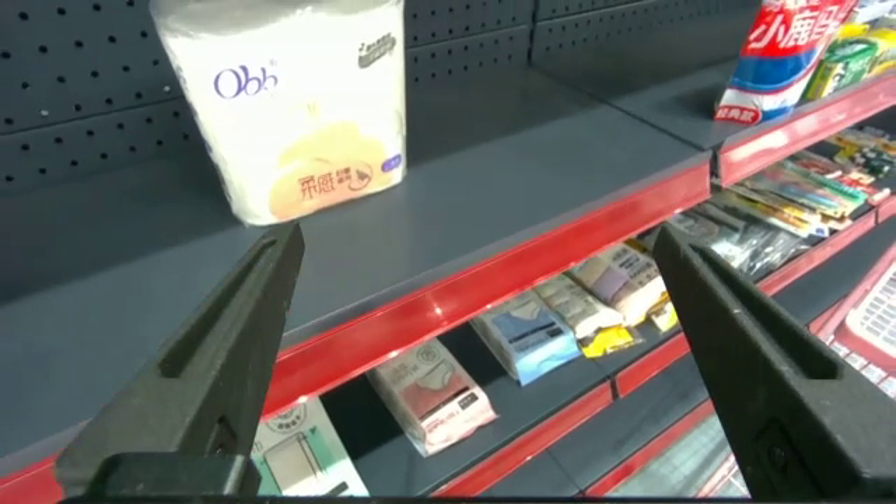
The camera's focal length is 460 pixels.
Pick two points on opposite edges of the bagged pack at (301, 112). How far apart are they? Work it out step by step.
Real size ≈ 16.2 cm
Edges: (193, 112), (403, 112)
Apparent size = 403 − 193 = 210 px
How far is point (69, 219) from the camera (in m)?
0.41
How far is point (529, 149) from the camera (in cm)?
48.6
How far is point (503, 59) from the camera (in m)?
0.65
